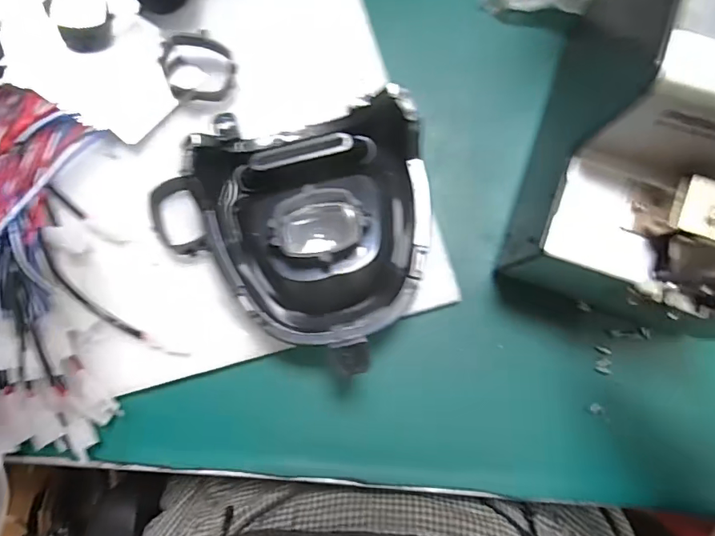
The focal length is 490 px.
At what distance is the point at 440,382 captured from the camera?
0.32 metres

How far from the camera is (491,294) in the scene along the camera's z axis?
323 mm

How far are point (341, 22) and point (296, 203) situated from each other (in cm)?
15.6

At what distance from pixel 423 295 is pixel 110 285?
19.8cm

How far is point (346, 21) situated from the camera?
34.1cm

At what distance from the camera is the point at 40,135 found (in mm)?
304

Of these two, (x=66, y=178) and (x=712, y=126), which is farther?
(x=66, y=178)

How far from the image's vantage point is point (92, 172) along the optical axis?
0.31 m

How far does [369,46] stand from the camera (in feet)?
1.10

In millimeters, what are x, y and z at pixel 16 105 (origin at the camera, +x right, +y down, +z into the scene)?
(-226, -108, 307)

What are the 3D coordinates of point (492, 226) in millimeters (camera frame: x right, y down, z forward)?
(86, -28, 330)

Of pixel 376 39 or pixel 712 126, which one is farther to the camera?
pixel 376 39

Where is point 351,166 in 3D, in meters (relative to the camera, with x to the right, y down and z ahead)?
(-0.004, -0.063, 0.307)

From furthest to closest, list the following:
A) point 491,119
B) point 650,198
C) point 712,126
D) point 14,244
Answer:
point 491,119 > point 14,244 > point 650,198 > point 712,126

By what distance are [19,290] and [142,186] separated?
0.324 ft

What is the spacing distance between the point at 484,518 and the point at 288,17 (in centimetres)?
36.0

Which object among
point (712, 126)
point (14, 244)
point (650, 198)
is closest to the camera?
point (712, 126)

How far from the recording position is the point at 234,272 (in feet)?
0.89

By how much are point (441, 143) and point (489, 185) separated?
0.137ft

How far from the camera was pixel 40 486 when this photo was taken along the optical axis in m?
1.00

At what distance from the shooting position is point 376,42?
0.34m

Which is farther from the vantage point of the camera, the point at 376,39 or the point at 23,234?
the point at 376,39

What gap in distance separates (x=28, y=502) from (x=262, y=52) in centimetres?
109.6
